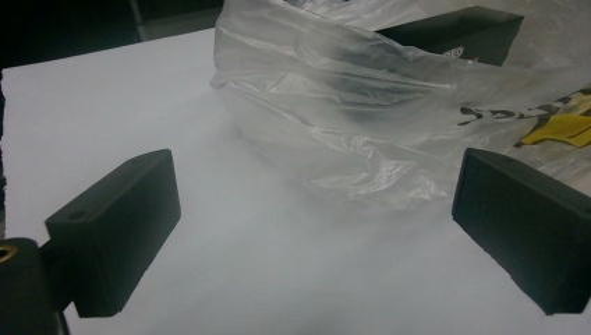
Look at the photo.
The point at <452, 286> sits 14.6 cm from the camera.
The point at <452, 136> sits 19.5 cm from the camera.
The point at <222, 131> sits 25.5 cm from the camera.
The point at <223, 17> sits 20.7 cm from the camera.
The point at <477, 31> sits 26.0 cm from the camera.
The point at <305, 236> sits 17.0 cm from the camera.
